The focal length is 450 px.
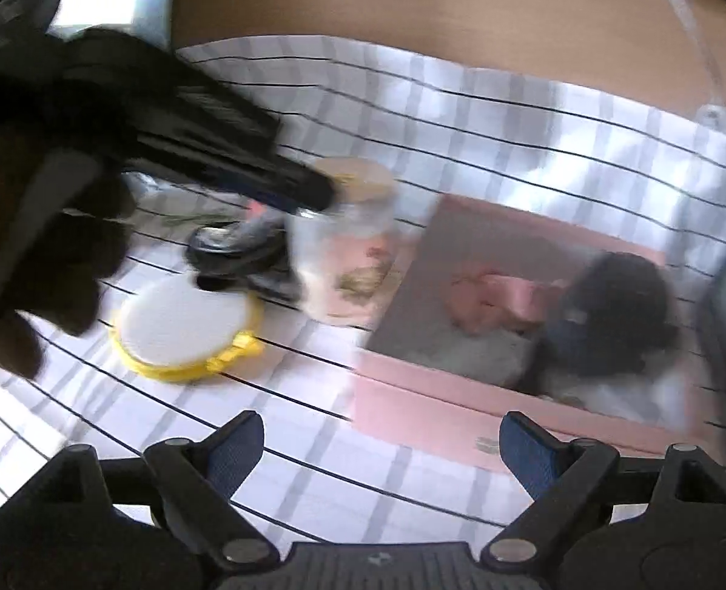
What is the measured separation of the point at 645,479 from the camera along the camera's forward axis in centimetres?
7.4

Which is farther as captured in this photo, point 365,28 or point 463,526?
point 365,28

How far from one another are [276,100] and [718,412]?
496 mm

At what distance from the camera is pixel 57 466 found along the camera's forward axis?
2.78 inches

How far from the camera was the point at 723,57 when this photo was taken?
0.880 ft

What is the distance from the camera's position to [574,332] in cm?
24.1

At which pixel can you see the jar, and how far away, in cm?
(344,248), 28.2 cm

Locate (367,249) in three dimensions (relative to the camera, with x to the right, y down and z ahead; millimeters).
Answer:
(3, -29, 286)

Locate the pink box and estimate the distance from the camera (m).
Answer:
(435,408), 0.219 m

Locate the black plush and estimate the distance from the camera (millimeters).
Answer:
(617, 308), 225 millimeters

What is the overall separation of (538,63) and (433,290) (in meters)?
0.243

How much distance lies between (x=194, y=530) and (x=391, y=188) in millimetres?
243

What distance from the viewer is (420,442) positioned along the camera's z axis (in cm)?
23.9

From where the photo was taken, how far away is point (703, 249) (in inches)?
13.33

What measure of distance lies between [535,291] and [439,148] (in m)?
0.194

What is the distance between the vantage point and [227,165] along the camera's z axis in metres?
0.165

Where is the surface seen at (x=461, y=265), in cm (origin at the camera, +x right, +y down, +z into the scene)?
(7.0, -2.1, 31.8)

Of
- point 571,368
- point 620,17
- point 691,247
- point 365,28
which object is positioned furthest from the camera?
point 365,28

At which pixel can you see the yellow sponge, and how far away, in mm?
(186,336), 285 mm

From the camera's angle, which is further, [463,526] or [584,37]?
[584,37]

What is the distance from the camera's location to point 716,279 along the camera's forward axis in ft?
1.046
